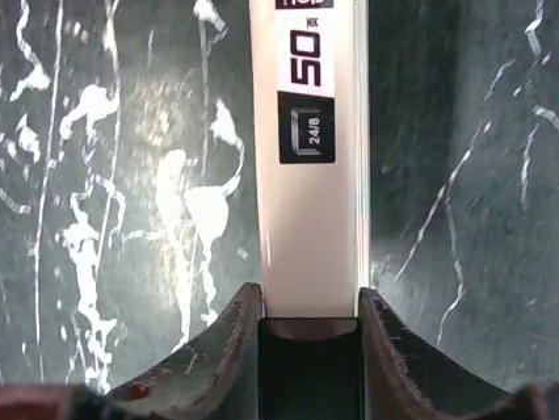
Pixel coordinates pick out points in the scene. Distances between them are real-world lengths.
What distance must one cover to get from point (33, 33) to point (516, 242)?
0.538 feet

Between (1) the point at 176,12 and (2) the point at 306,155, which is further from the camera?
(1) the point at 176,12

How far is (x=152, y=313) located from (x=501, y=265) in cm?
12.4

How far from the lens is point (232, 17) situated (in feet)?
0.501

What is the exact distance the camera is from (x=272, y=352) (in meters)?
0.126

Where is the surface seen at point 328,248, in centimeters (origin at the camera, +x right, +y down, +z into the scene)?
(1.2, 0.9, 12.4)

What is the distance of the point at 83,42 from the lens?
161 mm

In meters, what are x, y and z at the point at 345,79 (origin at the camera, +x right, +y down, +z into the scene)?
(0.015, -0.029, 0.117)

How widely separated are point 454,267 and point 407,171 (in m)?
0.037

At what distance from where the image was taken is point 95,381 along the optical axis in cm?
20.4

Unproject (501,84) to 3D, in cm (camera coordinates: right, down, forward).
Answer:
(6.5, -3.7, 14.8)

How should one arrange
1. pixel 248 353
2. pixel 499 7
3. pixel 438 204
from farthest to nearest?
1. pixel 438 204
2. pixel 499 7
3. pixel 248 353

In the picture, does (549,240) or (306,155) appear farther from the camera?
(549,240)

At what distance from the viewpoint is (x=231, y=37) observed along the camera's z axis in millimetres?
155

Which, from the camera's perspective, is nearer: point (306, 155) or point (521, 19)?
point (306, 155)

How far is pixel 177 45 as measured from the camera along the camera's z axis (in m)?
0.158

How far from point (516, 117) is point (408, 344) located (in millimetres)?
89

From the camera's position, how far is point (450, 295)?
0.564 feet

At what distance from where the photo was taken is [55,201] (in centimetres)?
18.0

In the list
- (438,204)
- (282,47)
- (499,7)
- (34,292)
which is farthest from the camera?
(34,292)

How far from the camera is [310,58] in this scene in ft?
0.383

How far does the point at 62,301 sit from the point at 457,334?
144mm

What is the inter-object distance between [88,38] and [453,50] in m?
0.108
